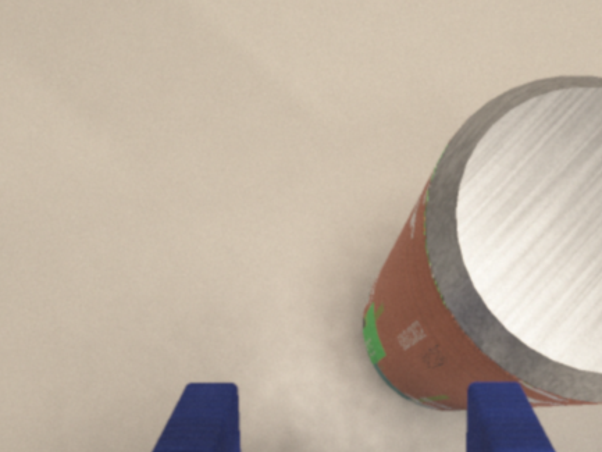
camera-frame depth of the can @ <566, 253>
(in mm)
108 millimeters
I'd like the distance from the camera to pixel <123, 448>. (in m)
0.231 meters
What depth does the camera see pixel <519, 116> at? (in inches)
4.5 inches
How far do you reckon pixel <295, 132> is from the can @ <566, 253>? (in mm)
158 millimeters
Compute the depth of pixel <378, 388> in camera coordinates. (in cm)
23.5 centimeters
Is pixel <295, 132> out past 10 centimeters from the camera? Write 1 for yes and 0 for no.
1
